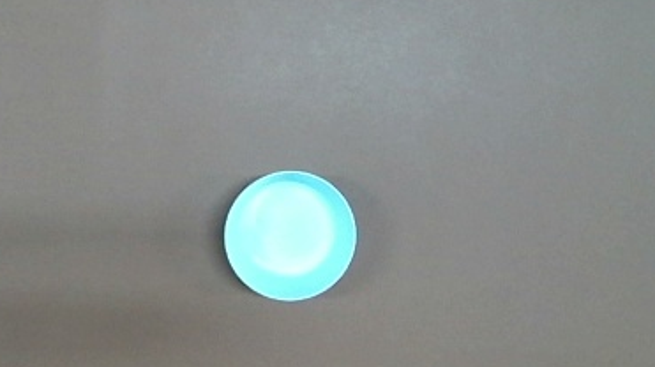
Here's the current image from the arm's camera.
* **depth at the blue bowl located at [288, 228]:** 0.649 metres
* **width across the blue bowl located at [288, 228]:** 0.121 metres
